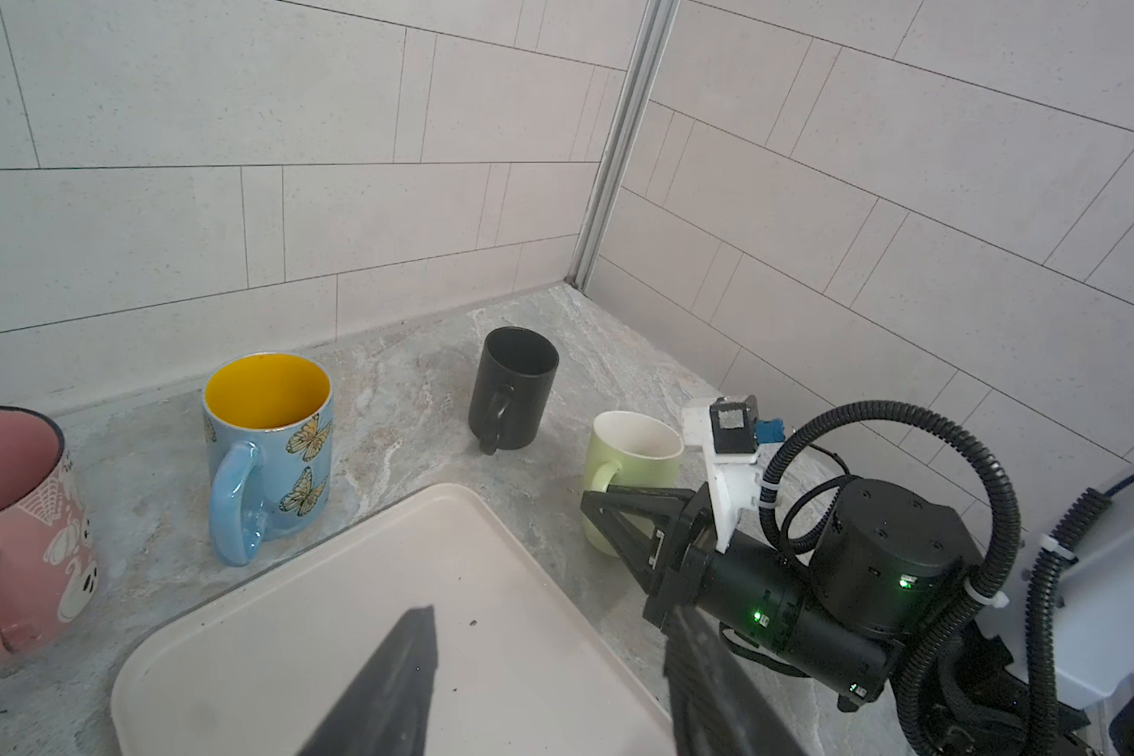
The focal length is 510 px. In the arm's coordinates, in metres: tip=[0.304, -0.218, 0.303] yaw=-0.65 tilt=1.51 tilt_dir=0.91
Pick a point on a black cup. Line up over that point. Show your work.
Black cup: at (500, 378)
Going straight down, the gripper lands: below the image
Offset right in the image ≈ 0.002 m
Offset up in the image ≈ 0.364 m
Image right, in the arm's axes = (cos(yaw), sin(yaw)) = (cos(-0.65), sin(-0.65)) = (0.796, -0.605)
Image up, in the arm's axes = (-sin(yaw), cos(yaw)) = (0.605, 0.796)
Move = offset right * image right + offset up * image up = 0.002 * (0.796, -0.605) + 0.364 * (0.605, 0.796) = (0.222, 0.289) m
Target = tip + move = (0.304, -0.218) + (0.222, 0.289) = (0.526, 0.071) m
Length of the move = sqrt(0.222^2 + 0.289^2) = 0.364 m
Lined up already (within 0.02 m)? 0.364 >= 0.02, so no
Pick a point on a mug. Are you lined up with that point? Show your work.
Mug: at (266, 397)
Going straight down, the gripper lands: below the image
Offset right in the image ≈ -0.181 m
Offset up in the image ≈ 0.279 m
Image right, in the arm's axes = (cos(yaw), sin(yaw)) = (cos(-0.65), sin(-0.65)) = (0.796, -0.605)
Image up, in the arm's axes = (-sin(yaw), cos(yaw)) = (0.605, 0.796)
Move = offset right * image right + offset up * image up = -0.181 * (0.796, -0.605) + 0.279 * (0.605, 0.796) = (0.025, 0.332) m
Target = tip + move = (0.304, -0.218) + (0.025, 0.332) = (0.329, 0.114) m
Length of the move = sqrt(0.025^2 + 0.332^2) = 0.333 m
Lined up (within 0.02 m)? 0.333 >= 0.02, so no
